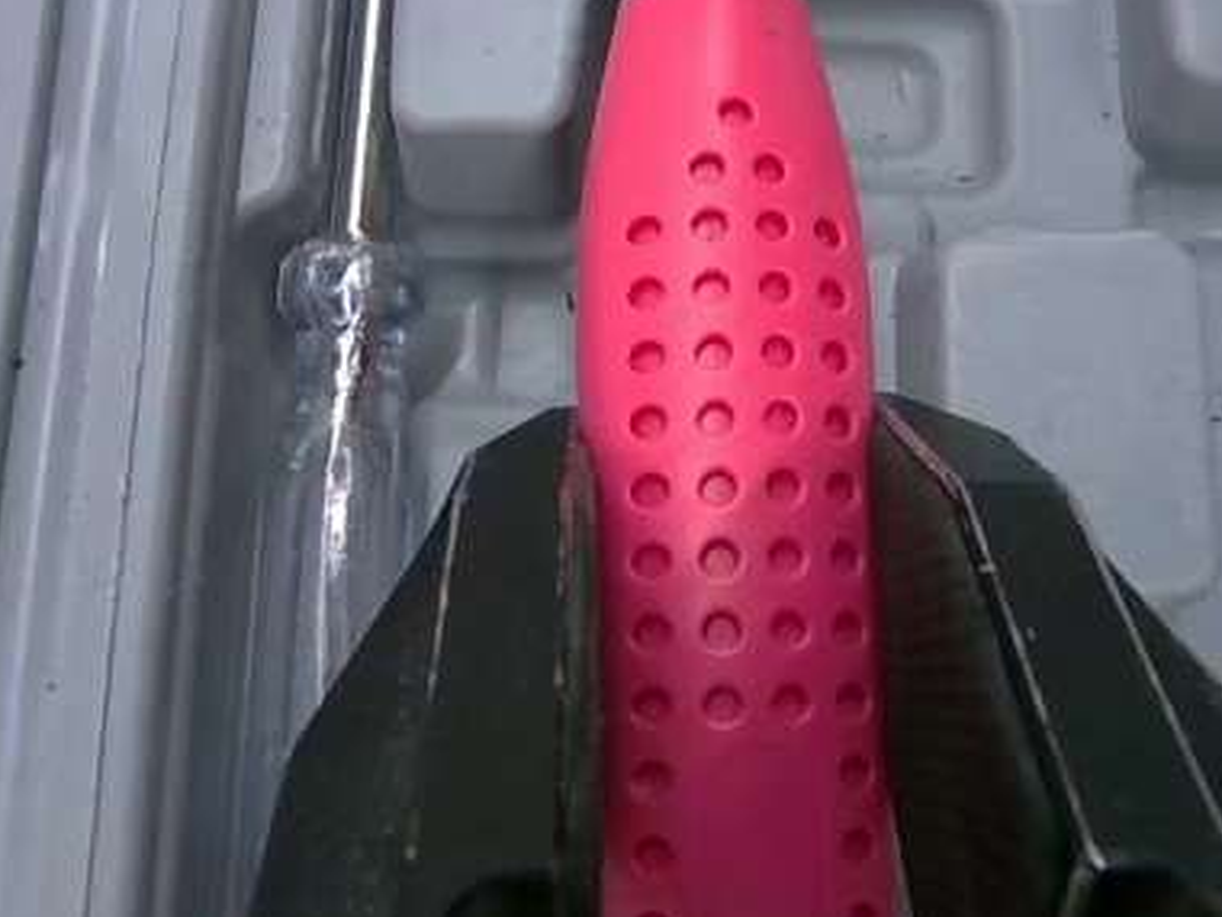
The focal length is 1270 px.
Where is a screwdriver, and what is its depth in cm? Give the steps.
Pixel: (725, 297)
Edges: (581, 349), (867, 339)
Size in the image = sqrt((867 - 581)^2 + (349 - 339)^2) = 286 px
True size ≈ 2.1 cm
Depth = focal length * true size / size in the image = 1270 * 2.1 / 286 = 9.3 cm
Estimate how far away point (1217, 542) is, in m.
0.10
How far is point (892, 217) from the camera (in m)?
0.12
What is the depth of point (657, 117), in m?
0.10
